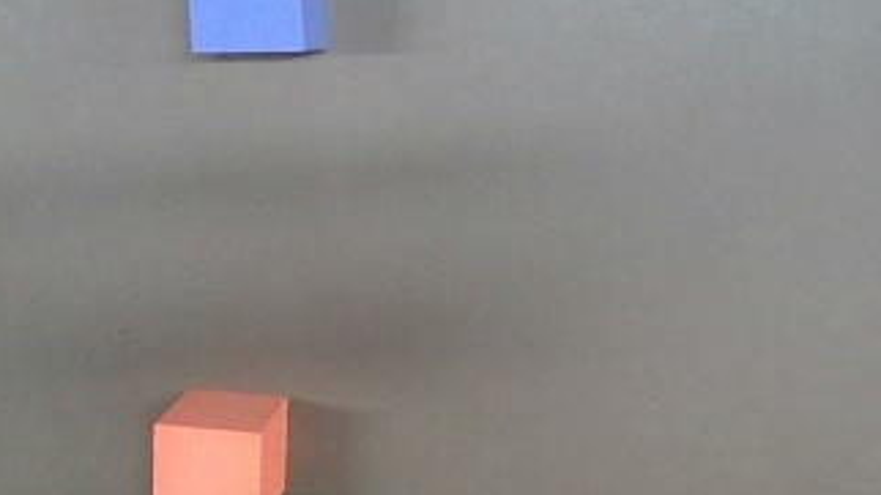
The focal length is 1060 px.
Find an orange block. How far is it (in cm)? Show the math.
Pixel: (214, 441)
Opposite edges: (153, 459), (284, 464)
Size in the image = √((284 − 153)² + (464 − 459)²) = 131 px
True size ≈ 7.3 cm
Distance = focal length × true size ÷ size in the image = 1060 × 7.3 ÷ 131 = 59.1 cm
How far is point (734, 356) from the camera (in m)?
0.616
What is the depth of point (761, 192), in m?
0.598
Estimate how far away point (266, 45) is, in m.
0.543
